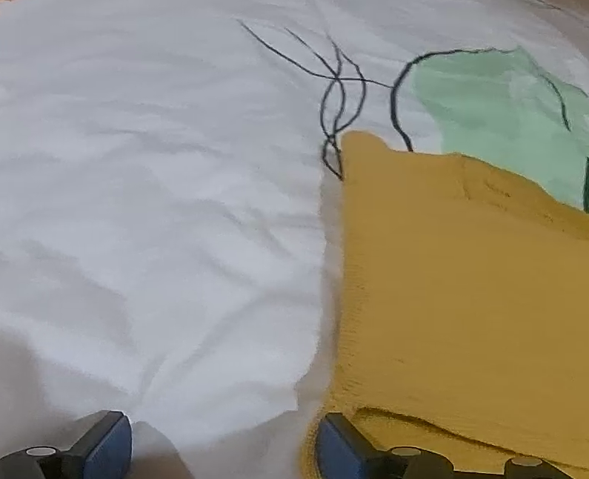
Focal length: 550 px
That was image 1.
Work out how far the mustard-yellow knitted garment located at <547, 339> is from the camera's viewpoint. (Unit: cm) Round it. Its depth is about 20 cm.
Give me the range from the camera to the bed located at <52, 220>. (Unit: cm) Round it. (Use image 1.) Roughly 19 cm from the viewpoint.
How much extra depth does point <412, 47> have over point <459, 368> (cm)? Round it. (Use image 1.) About 21 cm.
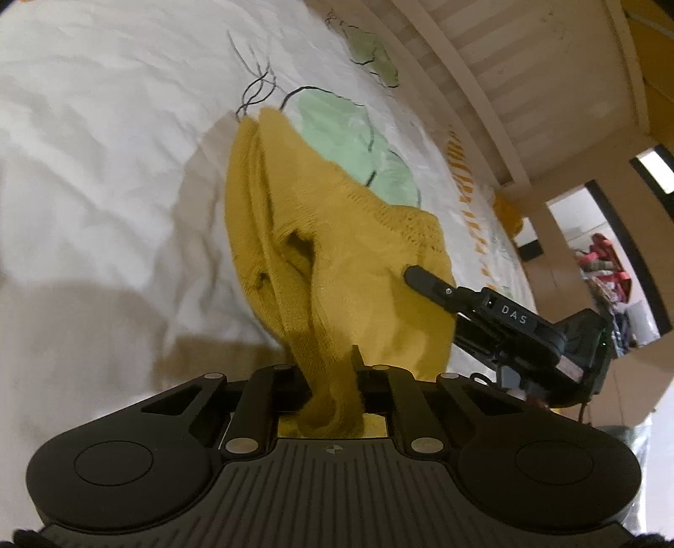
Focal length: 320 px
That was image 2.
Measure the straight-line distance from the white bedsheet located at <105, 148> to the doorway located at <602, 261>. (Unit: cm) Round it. The distance is about 187 cm.
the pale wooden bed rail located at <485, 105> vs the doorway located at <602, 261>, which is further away The doorway sits farther back.
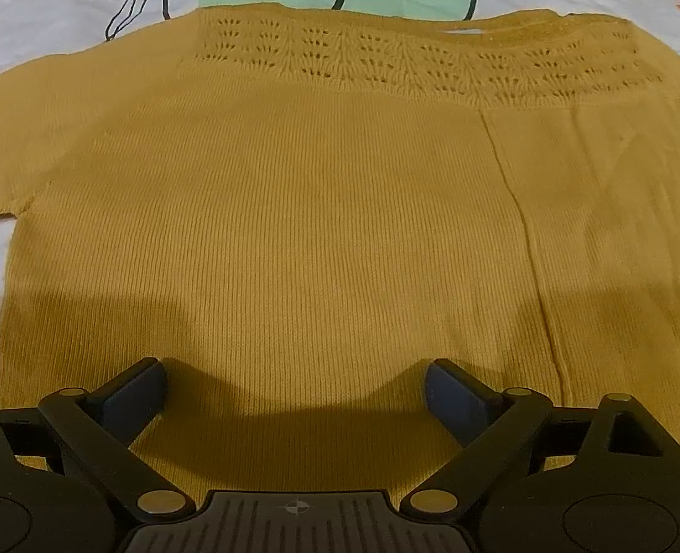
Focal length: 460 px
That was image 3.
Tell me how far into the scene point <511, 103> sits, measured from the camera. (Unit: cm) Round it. About 20 cm.
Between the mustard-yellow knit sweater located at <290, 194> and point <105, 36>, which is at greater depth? Point <105, 36> is further.
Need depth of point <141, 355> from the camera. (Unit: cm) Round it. 13 cm.
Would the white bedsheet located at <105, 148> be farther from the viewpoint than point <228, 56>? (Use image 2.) No
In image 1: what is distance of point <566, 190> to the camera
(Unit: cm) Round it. Looks like 29 cm.
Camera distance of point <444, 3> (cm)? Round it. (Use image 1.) Roughly 48 cm.
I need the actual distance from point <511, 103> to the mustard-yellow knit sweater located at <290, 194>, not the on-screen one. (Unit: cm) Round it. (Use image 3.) Estimated: 12 cm.
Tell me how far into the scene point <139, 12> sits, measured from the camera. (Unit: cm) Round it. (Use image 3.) Estimated at 26 cm.
